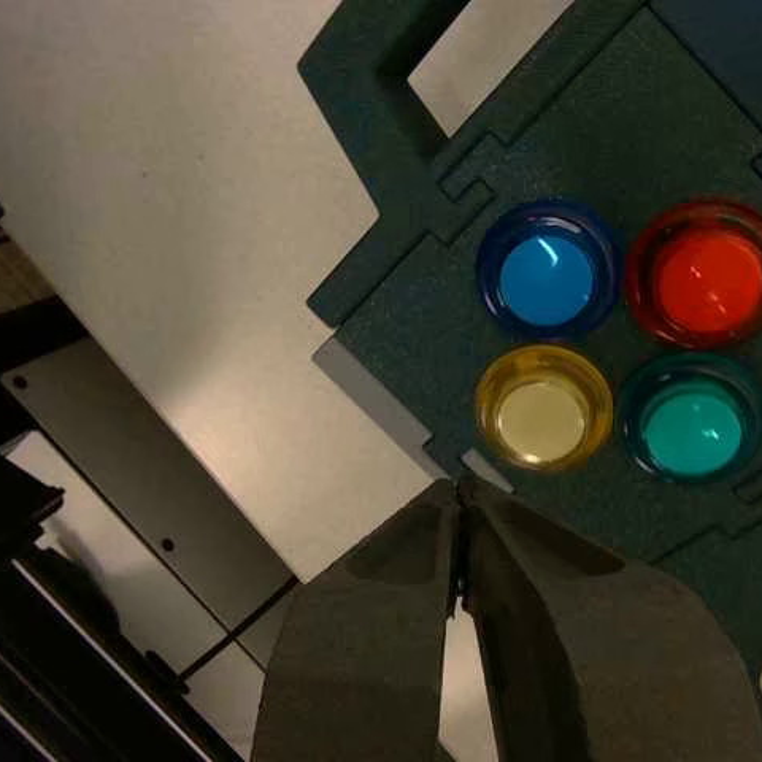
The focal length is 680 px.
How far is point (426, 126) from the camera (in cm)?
16.4
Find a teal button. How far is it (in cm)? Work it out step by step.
Position in the image: (691, 427)
Endpoints: (650, 452), (735, 410)
Apparent size = √((735 − 650)² + (452 − 410)²) = 95 px
Real size ≈ 2.0 cm
Depth = focal length × real size / apparent size = 680 × 2.0 / 95 = 14.3 cm
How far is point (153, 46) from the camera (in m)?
0.248
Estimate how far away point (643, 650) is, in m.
0.072
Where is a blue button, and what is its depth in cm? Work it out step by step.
Position in the image: (546, 284)
Endpoints: (500, 280), (594, 280)
Apparent size = 594 − 500 = 94 px
Real size ≈ 2.0 cm
Depth = focal length × real size / apparent size = 680 × 2.0 / 94 = 14.5 cm
